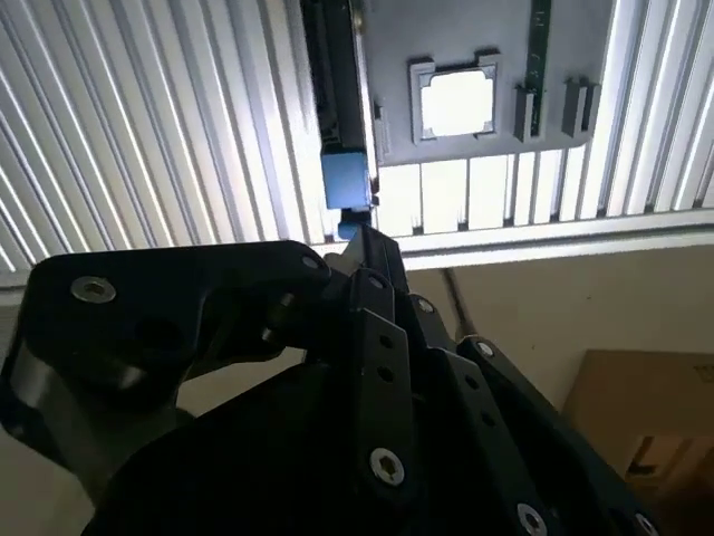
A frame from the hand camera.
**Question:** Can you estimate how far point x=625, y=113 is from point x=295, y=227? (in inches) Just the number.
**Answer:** 10.9

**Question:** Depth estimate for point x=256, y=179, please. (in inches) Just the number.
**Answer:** 14.4

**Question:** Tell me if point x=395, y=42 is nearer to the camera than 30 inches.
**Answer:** Yes

